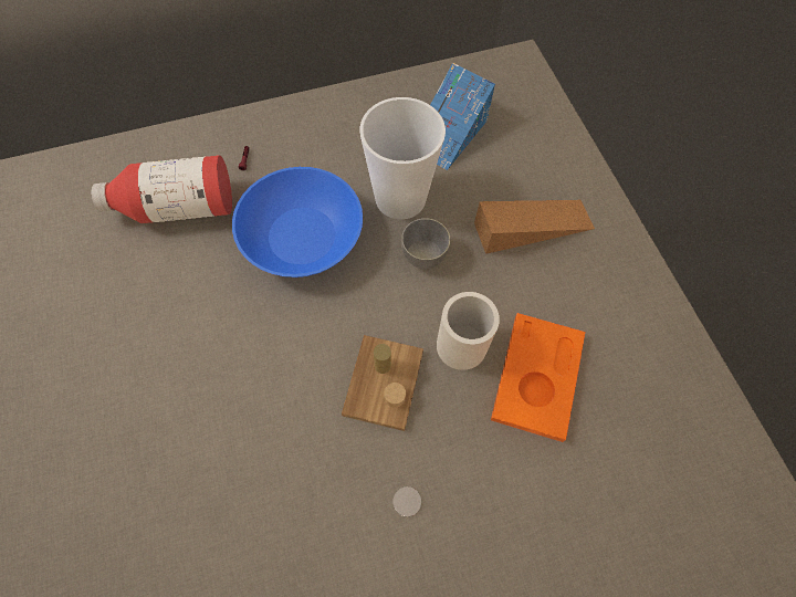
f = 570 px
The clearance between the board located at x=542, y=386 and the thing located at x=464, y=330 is 20 millimetres.
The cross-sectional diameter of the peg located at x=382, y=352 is 16 millimetres.
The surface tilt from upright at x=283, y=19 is 0 deg.
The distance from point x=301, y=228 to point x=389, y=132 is 140 millimetres.
